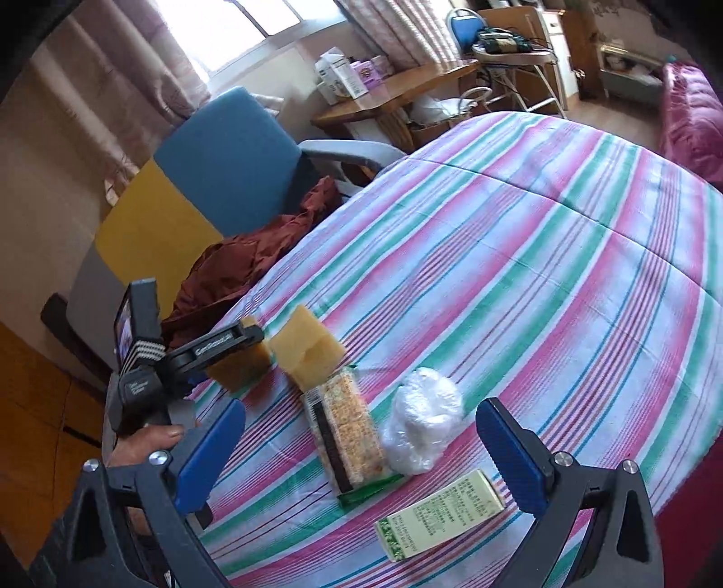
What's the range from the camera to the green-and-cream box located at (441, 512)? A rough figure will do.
~12cm
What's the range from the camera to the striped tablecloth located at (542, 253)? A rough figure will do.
~21cm
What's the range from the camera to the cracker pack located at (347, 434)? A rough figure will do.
~19cm
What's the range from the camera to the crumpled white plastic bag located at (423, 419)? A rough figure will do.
~16cm
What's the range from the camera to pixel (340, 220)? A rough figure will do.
~39cm
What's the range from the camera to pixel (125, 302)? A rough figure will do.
~18cm
